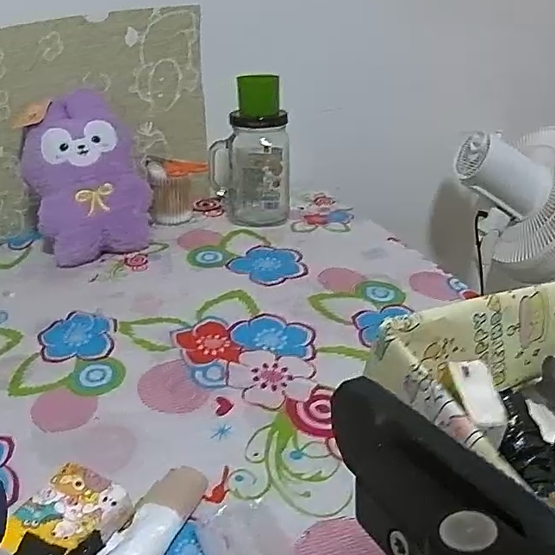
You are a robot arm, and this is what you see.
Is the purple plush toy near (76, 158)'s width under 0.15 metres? yes
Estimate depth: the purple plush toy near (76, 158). 575 millimetres
